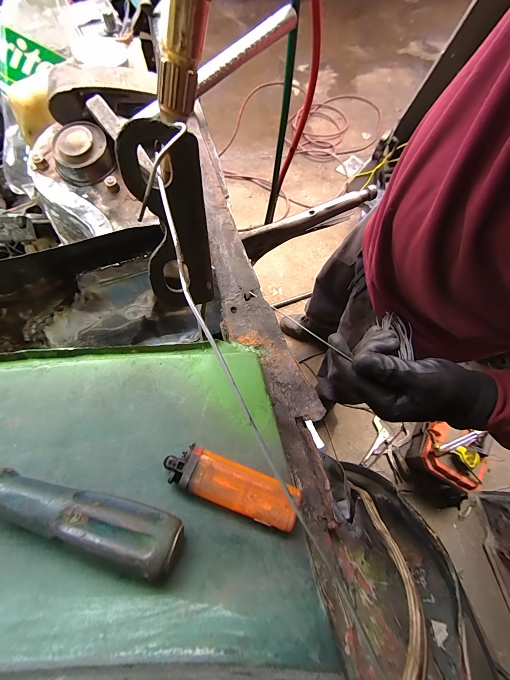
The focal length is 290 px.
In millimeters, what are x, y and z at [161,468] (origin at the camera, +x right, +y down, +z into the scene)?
(-56, 76, 169)

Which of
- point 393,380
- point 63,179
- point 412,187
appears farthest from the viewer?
point 63,179

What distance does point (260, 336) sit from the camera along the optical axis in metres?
0.248

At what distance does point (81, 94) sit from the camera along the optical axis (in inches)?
13.25

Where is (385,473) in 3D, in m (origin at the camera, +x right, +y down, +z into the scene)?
(0.525, 0.536, 1.147)

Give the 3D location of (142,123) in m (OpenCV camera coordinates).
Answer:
(-0.039, -0.074, 0.098)

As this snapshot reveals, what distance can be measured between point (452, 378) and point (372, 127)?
2513 millimetres

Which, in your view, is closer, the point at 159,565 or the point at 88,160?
the point at 159,565

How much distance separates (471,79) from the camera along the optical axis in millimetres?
241

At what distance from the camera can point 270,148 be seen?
6.586 feet

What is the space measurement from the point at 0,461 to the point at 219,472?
0.126 m

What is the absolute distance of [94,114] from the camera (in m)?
0.330

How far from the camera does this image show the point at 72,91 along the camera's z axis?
1.087 feet

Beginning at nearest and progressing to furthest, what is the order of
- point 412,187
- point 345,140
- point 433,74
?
point 412,187, point 433,74, point 345,140

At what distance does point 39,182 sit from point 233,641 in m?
0.466

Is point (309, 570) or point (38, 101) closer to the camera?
point (309, 570)

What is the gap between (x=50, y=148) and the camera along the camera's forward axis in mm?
360

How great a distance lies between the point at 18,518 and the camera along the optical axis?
5.38 inches

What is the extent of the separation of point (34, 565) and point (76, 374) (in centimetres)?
10.1

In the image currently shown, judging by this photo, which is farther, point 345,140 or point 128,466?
point 345,140

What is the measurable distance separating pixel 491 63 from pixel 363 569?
0.388 meters

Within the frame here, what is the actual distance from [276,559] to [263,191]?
1921 millimetres

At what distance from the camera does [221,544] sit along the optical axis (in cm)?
15.7
